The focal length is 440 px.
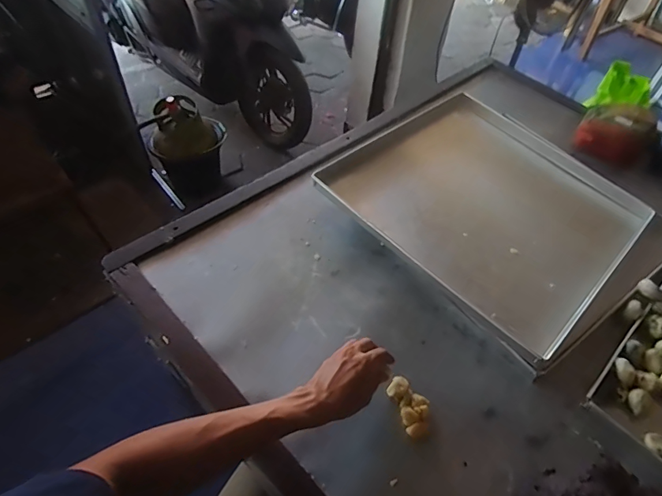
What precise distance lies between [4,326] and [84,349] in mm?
338

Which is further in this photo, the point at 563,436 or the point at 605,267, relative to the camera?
the point at 605,267

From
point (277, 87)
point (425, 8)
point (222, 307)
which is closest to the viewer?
point (222, 307)

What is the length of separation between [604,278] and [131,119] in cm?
174.2

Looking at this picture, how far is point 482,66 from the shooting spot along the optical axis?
47.75 inches

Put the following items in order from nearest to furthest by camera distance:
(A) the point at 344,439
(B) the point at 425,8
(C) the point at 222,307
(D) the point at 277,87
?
1. (A) the point at 344,439
2. (C) the point at 222,307
3. (B) the point at 425,8
4. (D) the point at 277,87

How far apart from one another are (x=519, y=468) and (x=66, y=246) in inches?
64.89

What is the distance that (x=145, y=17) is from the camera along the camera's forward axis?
208.2cm

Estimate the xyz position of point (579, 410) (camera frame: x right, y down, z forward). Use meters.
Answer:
(0.365, 0.239, 0.617)

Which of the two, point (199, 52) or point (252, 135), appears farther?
point (252, 135)

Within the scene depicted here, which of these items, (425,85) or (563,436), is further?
(425,85)

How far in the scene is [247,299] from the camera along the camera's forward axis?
0.709 meters

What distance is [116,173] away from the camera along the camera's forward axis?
69.01 inches

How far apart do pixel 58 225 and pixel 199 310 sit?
1.252m

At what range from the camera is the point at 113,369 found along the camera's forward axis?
78.20 inches

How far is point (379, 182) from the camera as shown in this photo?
2.815 feet

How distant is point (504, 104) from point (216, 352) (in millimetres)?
954

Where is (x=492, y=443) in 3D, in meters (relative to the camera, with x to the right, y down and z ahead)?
(0.222, 0.267, 0.583)

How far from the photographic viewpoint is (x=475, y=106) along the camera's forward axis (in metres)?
1.011

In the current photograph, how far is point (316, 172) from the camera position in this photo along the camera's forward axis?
823 millimetres

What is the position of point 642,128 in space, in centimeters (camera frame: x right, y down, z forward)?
(74.7, -28.7, 100.1)

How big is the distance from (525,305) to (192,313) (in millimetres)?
529

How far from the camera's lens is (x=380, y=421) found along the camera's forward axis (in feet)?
1.930
